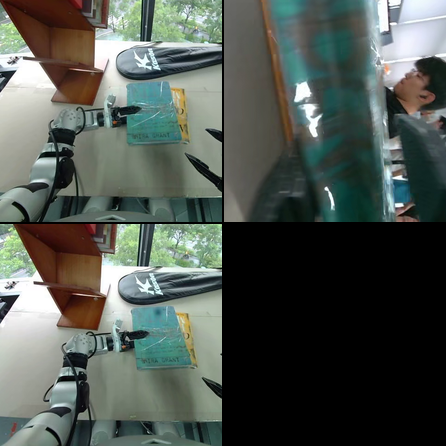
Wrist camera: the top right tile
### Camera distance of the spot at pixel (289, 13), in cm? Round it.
6 cm

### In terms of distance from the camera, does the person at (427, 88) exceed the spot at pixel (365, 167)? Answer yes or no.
yes

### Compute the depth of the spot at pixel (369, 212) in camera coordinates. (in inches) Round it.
3 in

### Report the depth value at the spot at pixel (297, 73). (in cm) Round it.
7 cm

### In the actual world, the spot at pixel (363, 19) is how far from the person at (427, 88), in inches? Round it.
37 in

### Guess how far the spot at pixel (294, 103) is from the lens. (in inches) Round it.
3 in

